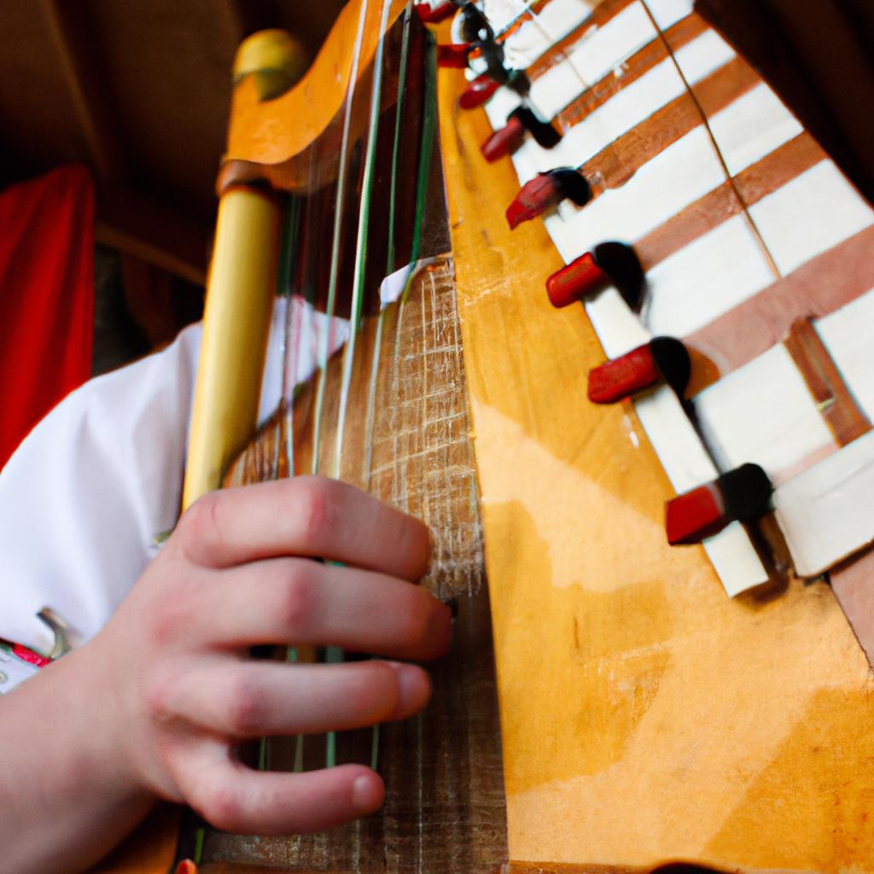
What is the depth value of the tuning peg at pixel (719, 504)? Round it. 0.32 m.
